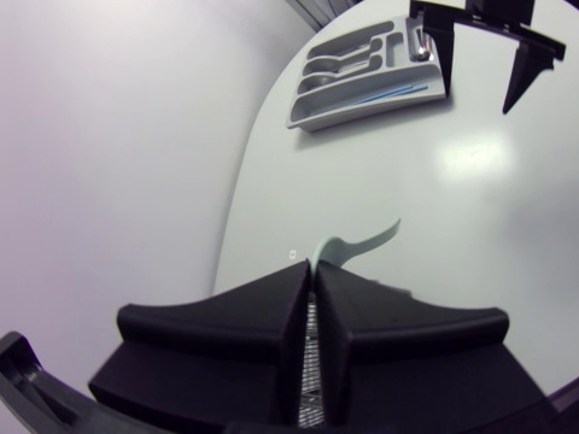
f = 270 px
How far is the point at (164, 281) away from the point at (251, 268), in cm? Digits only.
22.6
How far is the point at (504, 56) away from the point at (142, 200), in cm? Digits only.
83.2
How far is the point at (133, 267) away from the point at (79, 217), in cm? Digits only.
17.1
